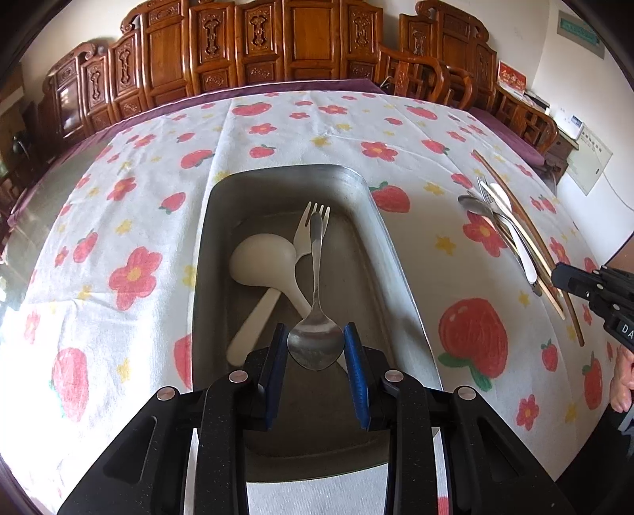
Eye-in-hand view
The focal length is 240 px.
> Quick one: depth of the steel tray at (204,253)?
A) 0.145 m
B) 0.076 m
A
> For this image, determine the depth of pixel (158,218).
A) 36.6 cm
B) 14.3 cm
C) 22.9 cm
C
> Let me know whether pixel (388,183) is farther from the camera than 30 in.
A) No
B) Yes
A
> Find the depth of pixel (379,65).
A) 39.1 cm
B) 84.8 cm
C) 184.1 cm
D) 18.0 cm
B
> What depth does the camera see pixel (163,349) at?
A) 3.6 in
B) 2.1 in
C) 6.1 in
C
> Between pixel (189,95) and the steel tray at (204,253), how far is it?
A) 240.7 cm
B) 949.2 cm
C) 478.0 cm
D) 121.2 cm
D
